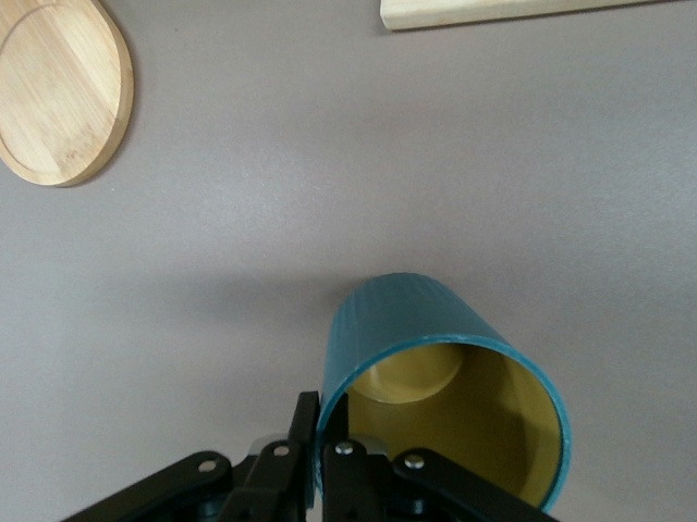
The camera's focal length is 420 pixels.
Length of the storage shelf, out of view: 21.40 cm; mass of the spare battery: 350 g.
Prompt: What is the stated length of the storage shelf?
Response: 21.40 cm

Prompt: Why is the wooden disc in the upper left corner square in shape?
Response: It is not square; it is round.

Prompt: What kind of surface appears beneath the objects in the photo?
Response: The objects are on a smooth, plain grey surface.

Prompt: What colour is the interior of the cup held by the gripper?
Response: The interior of the cup is yellow.

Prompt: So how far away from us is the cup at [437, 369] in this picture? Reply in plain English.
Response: Looks like 229mm.

